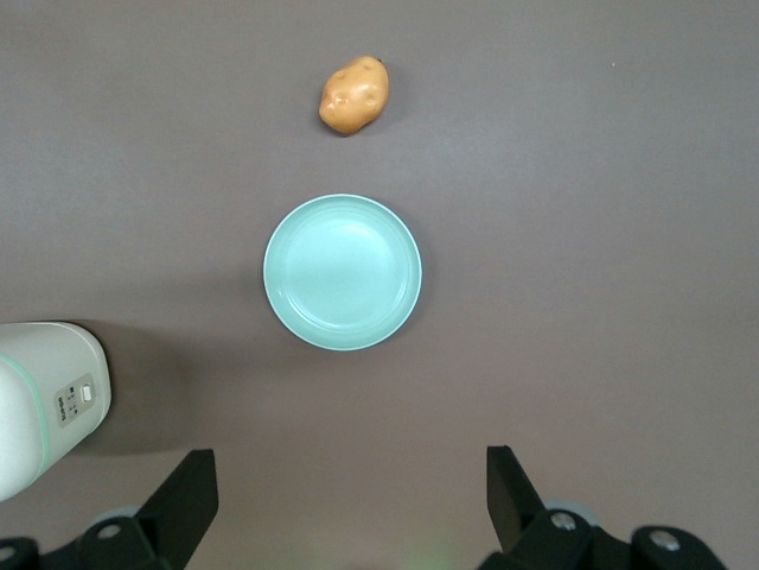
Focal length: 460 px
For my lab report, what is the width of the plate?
about 0.200 meters
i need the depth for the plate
about 0.593 meters
